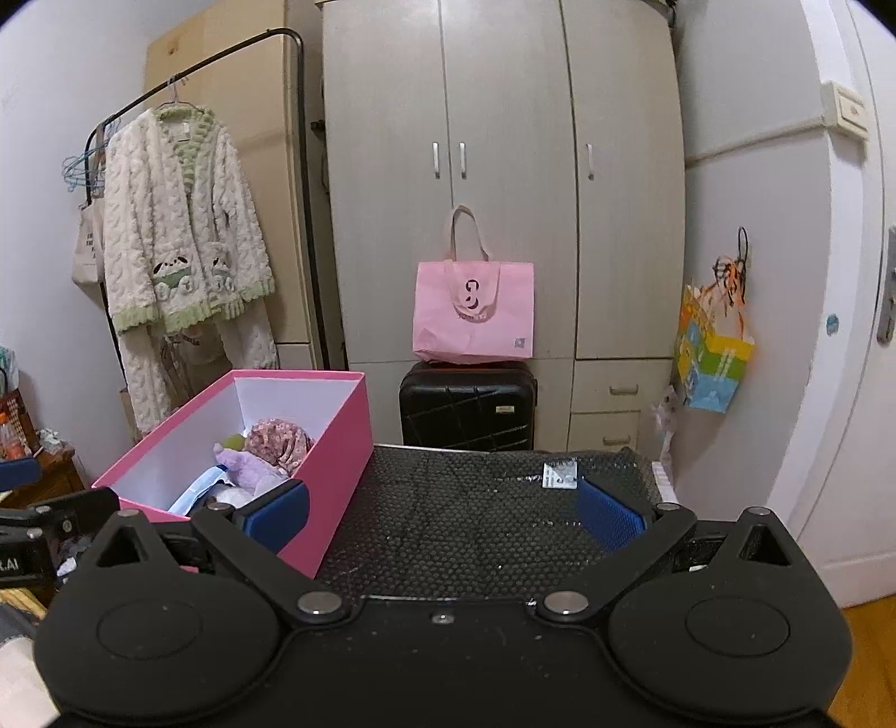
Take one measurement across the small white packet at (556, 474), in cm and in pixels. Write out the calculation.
Real span ≈ 4.1 cm
Opposite edges: (542, 474), (577, 474)
Span in pixels = 577 - 542 = 35 px
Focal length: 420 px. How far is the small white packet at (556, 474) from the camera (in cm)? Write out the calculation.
Depth = focal length · real span / span in pixels = 420 · 4.1 / 35 = 49.2 cm
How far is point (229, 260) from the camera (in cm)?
111.5
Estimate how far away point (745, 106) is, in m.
0.59
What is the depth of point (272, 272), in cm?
130.5
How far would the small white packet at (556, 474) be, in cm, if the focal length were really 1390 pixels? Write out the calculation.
Depth = focal length · real span / span in pixels = 1390 · 4.1 / 35 = 162.8 cm
